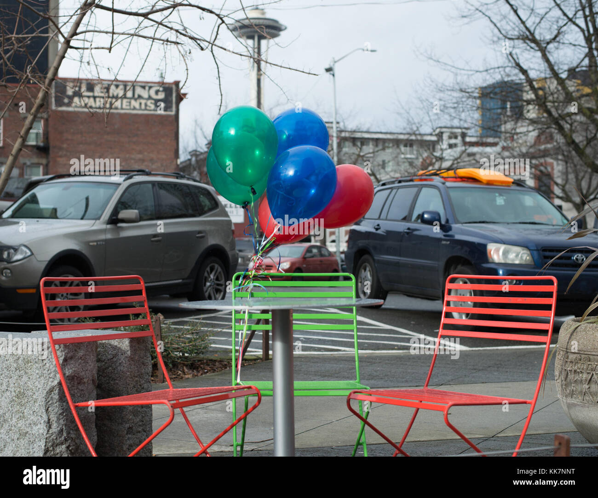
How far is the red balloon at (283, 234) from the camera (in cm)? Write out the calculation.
Edges: (261, 199), (308, 234)
Actual span ≈ 35.3 cm
Apparent span = √((308 - 261)² + (234 - 199)²) = 59 px
Focal length ≈ 740 px
Depth = focal length × actual span / apparent span = 740 × 35.3 / 59 = 442.7 cm
